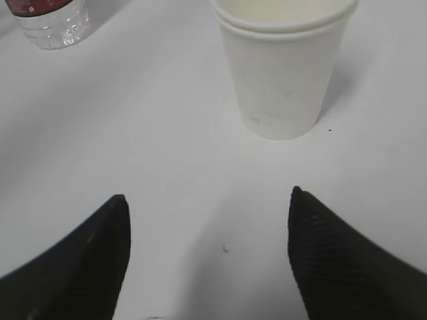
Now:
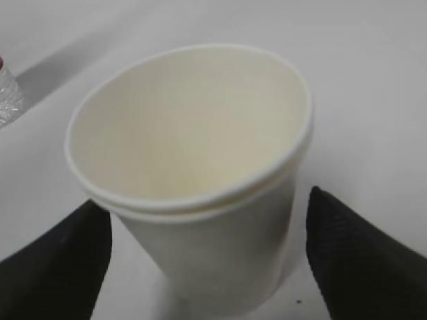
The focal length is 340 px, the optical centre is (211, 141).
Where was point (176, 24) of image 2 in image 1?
out of view
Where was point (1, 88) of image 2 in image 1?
[77, 10]
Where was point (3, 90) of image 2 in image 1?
[78, 12]
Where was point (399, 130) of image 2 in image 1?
[398, 35]
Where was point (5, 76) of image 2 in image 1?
[80, 0]
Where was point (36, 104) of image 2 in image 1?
[101, 25]
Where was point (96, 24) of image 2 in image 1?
out of view
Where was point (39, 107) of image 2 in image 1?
[105, 28]
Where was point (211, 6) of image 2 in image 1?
out of view
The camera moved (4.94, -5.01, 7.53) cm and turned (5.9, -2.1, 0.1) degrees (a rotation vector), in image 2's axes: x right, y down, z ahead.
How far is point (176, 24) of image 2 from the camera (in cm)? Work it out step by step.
Match in image 1: out of view, so can't triangulate
Depth by eye ≈ 36.7 cm
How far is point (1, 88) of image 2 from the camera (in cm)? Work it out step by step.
Match in image 1: (77, 10)
Lens distortion: small
Without the rotation = (77, 10) rotated by (-5.9, 2.1, -0.1) degrees = (95, 50)
Disparity in x = 95 - 1 = 94 px
Pixels from centre = 95 - 211 = -116 px
Depth = (focal length * move right - pixels from centre * move ahead) / disparity = (340 * 4.94 - (-116) * 7.53) / 94 = (1679.6 - (-873.48)) / 94 = 2553.08 / 94 = 27.2 cm
